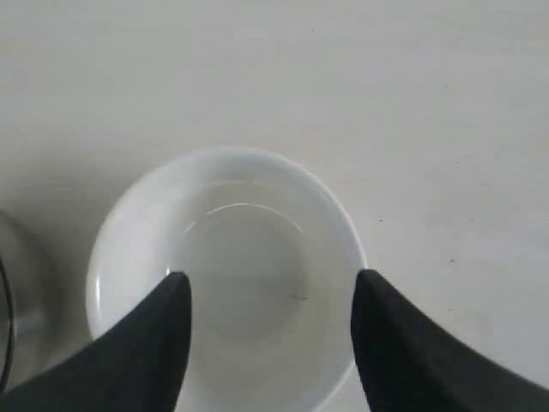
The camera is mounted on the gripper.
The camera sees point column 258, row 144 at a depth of 24.5 cm.
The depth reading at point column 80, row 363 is 7.2 cm.
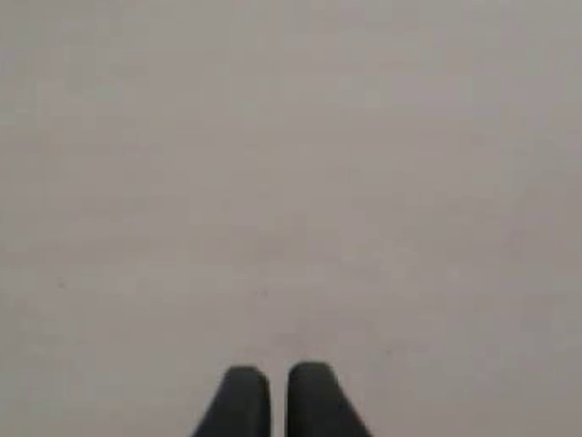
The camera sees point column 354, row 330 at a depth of 35.0 cm.
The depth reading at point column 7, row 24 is 59.3 cm.
